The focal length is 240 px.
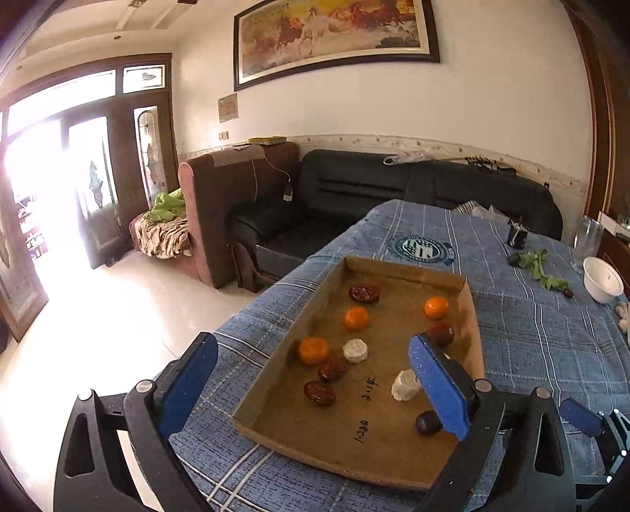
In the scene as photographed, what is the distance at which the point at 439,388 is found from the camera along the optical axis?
0.07 meters

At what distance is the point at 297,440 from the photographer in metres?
0.17

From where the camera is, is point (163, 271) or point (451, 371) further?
point (163, 271)

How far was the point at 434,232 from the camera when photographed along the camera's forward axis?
56.5 centimetres

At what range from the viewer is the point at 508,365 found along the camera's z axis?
8.39 inches

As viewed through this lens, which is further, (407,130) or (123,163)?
(123,163)

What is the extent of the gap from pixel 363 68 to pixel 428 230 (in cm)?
150.2

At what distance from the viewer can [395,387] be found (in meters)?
0.20

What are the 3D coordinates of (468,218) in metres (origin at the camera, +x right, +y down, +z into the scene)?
(0.484, -0.145, 0.636)

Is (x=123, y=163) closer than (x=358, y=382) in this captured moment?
No

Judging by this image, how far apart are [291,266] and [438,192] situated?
94.7 centimetres

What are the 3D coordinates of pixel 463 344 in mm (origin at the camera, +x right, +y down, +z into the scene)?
(189, 99, 252)

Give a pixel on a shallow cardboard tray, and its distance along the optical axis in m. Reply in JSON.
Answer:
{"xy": [398, 453], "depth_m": 0.154}

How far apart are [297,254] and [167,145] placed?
2.82m

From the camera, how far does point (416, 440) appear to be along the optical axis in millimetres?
162

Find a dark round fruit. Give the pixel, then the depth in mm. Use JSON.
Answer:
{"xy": [428, 422], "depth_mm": 162}

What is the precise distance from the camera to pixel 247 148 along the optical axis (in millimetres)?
1454

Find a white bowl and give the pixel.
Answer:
[603, 280]

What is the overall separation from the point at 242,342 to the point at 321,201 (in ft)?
4.76

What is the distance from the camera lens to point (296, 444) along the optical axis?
0.557 ft
